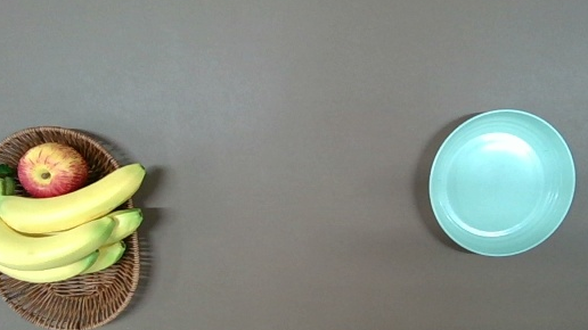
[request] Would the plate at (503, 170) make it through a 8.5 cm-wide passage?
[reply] no
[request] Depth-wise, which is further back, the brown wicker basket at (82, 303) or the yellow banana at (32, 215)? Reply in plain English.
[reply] I'd go with the brown wicker basket.
